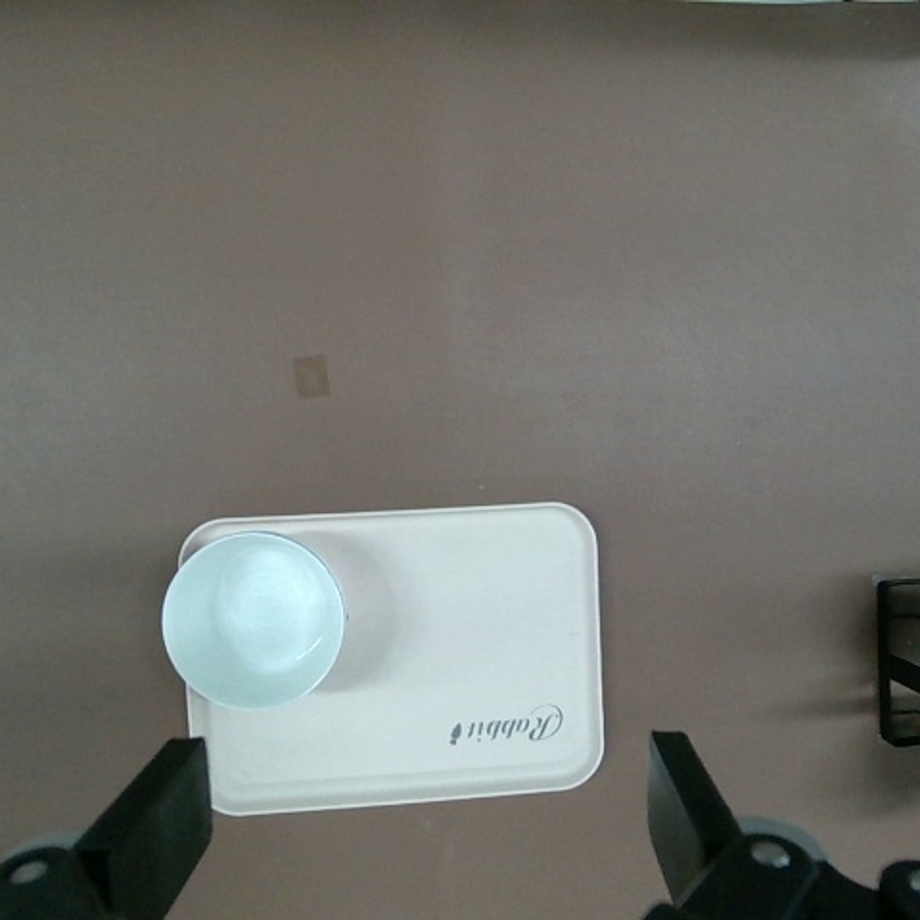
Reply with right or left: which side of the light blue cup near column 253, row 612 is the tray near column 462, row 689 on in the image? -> right
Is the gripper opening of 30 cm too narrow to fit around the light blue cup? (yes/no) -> no
